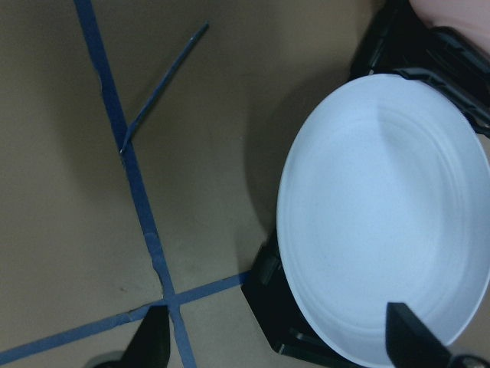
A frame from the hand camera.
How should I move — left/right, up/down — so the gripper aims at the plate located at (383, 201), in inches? right by 3.8 inches / up by 1.2 inches
